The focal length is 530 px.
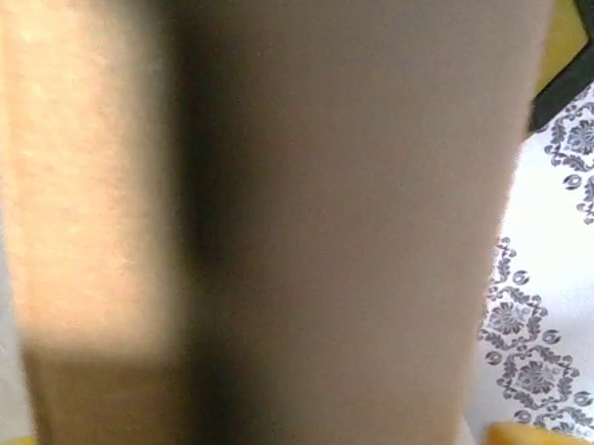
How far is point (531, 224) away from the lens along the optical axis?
486 millimetres

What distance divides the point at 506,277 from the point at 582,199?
9.6 cm

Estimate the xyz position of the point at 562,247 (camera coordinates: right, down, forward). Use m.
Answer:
(0.239, 0.022, 0.473)

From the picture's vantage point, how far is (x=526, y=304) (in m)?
0.486

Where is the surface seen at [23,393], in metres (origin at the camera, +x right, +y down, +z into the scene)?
(-0.095, 0.060, 0.177)

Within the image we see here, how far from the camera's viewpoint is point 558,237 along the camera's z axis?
0.475 m

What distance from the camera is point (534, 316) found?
0.483m

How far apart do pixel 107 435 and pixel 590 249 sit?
0.492m

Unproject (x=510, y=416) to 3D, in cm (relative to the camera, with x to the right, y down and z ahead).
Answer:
(20.3, 18.5, 49.0)

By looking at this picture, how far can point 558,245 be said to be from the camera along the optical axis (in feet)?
1.556

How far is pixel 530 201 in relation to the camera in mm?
487

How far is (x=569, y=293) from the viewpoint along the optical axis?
469 millimetres

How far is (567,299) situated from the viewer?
0.470m

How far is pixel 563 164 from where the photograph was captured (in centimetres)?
47.4
